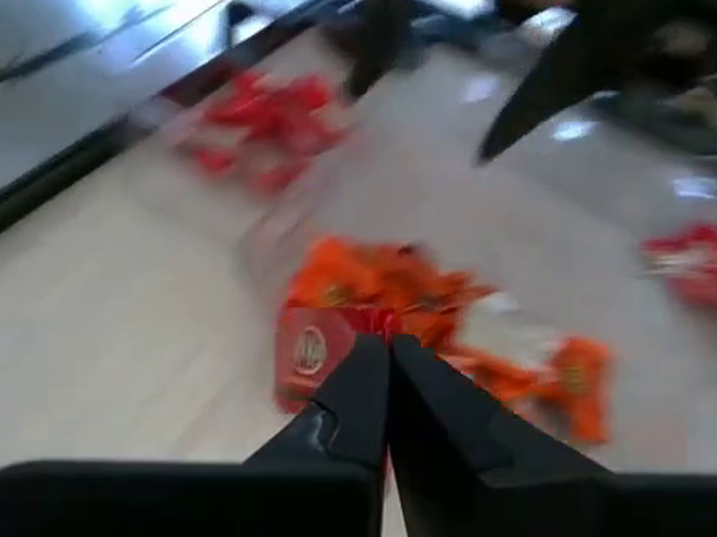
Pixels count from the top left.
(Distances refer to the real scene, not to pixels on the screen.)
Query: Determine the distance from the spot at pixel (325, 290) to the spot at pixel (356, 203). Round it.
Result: ~6 in.
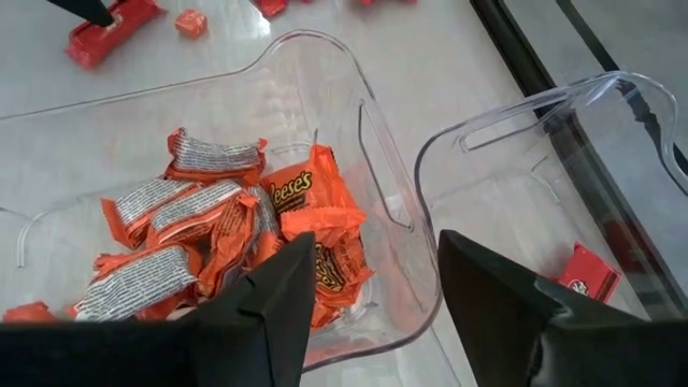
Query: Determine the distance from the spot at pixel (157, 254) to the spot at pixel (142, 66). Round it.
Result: ~8 in.
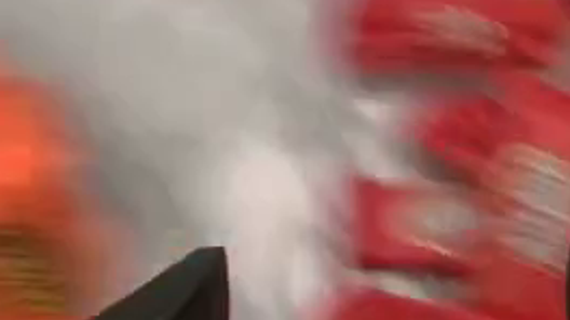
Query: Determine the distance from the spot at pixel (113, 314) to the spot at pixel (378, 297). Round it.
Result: ~6 in.
